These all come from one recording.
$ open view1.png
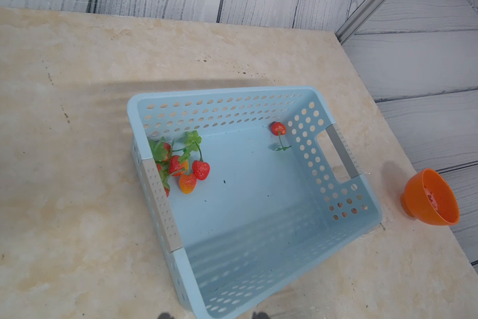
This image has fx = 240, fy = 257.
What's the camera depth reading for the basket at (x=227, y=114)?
The distance from the camera to the basket at (x=227, y=114) is 32.7 cm.

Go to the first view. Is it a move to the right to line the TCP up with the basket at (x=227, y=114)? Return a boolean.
True

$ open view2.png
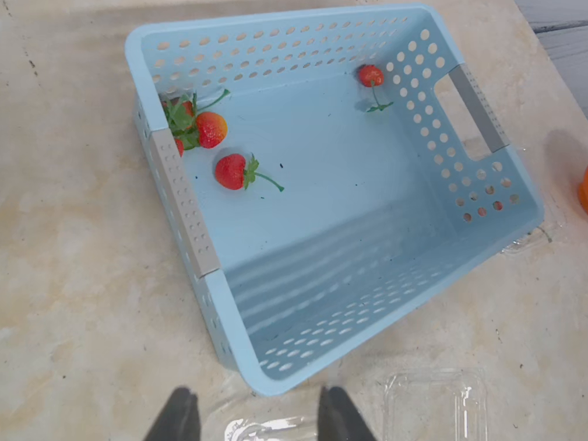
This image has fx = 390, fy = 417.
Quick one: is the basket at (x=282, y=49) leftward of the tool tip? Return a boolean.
False

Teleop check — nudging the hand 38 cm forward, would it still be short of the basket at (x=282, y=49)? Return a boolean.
False

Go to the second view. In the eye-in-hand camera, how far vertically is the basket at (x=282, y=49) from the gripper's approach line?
In gripper coordinates, the vertical delta from the gripper's pointing axis to the basket at (x=282, y=49) is 2.7 cm up.

